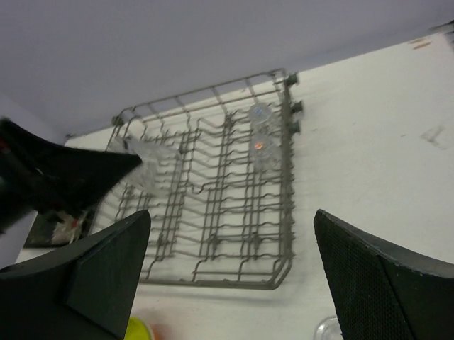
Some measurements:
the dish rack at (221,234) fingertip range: 0.405 m
